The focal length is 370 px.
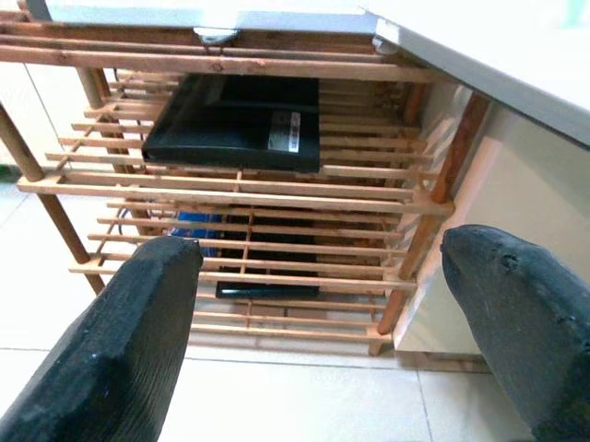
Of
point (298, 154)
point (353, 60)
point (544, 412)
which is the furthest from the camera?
point (298, 154)

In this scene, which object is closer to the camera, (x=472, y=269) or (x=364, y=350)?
(x=472, y=269)

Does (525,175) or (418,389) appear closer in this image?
(525,175)

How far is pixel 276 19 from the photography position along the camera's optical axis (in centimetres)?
41.4

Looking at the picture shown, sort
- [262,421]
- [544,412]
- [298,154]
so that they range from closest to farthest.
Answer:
[544,412], [298,154], [262,421]

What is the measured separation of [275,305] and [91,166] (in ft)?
1.637

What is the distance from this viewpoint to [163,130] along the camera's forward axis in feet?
1.946

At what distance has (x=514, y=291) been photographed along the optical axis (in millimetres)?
72

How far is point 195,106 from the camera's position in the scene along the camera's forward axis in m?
0.654

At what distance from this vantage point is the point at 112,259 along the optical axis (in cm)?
73.6

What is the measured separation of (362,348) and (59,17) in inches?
32.15

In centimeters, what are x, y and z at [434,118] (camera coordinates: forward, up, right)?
(56.3, 15.0, 21.4)

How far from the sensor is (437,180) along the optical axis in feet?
1.667

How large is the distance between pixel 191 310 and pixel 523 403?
7.5cm

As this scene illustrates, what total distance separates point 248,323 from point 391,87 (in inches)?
23.81

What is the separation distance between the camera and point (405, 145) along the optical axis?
61.9 cm

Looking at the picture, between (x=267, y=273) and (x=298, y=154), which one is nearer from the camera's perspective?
(x=298, y=154)

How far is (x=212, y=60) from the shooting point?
0.388 meters

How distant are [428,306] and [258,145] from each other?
1.337 ft

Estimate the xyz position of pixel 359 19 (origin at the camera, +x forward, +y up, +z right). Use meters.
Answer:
(0.404, 0.216, 0.071)

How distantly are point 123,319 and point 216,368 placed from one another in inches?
32.96

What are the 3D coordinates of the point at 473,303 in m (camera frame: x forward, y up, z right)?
(0.088, -0.021, 0.043)

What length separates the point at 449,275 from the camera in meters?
0.100
